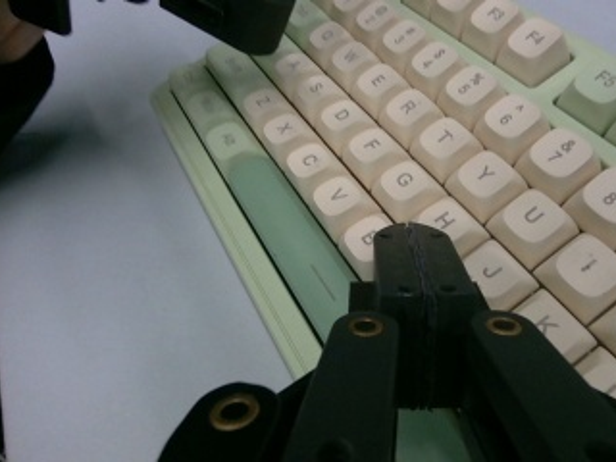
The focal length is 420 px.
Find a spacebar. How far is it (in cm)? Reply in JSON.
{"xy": [310, 264], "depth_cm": 12.1}
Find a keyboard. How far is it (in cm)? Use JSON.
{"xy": [437, 114], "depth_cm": 13.9}
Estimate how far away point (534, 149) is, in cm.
12.0
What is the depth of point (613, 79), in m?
0.12
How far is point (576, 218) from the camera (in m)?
0.11
